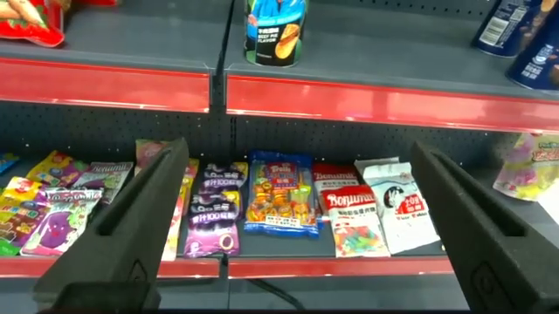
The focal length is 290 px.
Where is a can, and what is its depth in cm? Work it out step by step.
Position in the image: (274, 17)
Edge pixels: (245, 33), (302, 33)
Apparent size = 302 - 245 = 57 px
Actual size ≈ 5.9 cm
Distance = focal length * actual size / apparent size = 290 * 5.9 / 57 = 30.0 cm
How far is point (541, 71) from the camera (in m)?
0.344
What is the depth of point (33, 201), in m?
0.618
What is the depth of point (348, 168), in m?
0.780
